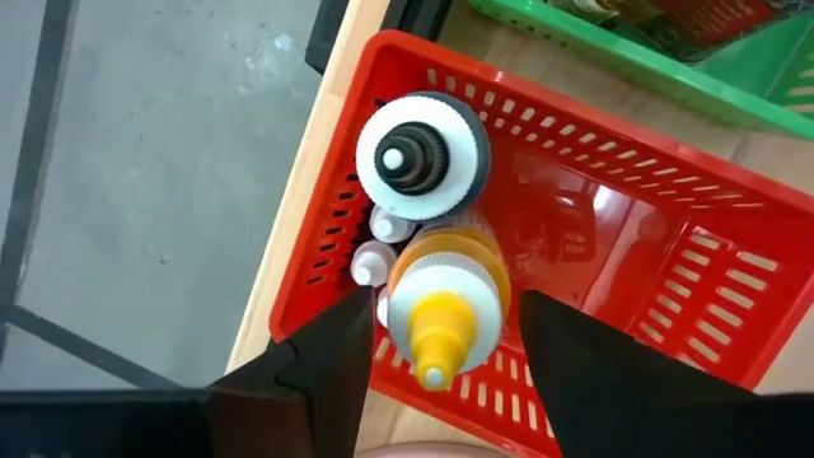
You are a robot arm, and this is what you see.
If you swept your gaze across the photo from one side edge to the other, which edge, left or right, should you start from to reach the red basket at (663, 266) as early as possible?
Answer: Right
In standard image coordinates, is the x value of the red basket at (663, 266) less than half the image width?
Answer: No
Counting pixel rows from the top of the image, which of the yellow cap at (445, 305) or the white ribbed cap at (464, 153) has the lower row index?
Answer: The white ribbed cap
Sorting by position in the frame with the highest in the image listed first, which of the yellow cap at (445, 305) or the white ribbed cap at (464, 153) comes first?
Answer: The white ribbed cap
